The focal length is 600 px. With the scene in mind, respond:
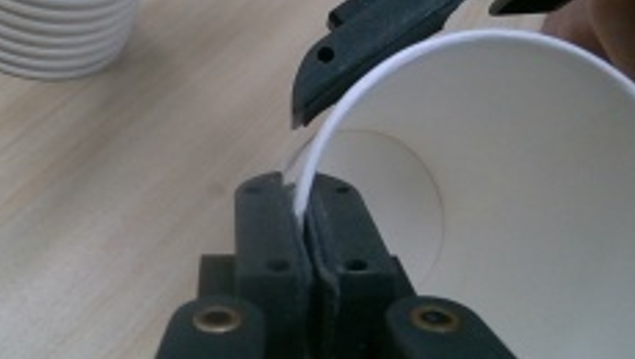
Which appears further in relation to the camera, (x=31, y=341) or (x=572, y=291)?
(x=31, y=341)

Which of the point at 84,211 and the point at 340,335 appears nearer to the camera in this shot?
the point at 340,335

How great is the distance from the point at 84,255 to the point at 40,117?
0.054 m

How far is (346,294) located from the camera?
0.070 metres

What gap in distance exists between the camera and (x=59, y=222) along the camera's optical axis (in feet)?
0.558

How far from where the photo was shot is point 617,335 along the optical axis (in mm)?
102

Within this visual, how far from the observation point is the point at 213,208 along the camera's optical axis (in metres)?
0.201

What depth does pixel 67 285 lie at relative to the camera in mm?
160

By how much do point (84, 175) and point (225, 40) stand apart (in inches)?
4.07

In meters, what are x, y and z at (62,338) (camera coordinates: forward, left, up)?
(0.151, 0.068, -0.042)

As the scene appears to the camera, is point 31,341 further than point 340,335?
Yes

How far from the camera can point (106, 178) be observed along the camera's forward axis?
187mm

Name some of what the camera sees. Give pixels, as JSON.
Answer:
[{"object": "cup", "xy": [531, 214]}]

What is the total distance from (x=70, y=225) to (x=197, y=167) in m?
0.052

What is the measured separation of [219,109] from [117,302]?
0.309 ft

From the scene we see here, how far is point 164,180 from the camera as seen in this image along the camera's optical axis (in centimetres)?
19.8

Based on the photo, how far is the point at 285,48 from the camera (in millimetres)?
279

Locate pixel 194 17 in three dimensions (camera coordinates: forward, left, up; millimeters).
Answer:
(260, 55, 71)
